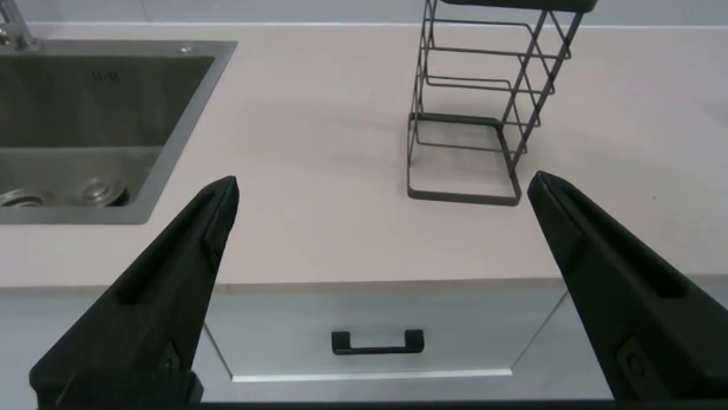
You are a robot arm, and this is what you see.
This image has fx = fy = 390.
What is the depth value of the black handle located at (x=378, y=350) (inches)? 15.7
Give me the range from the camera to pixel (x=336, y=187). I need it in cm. 38.5
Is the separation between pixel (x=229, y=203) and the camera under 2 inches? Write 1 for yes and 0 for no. 0
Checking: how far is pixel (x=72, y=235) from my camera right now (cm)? 33.1
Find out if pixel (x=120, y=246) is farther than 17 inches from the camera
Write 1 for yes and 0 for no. 0
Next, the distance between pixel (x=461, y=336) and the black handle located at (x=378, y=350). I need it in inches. 3.7
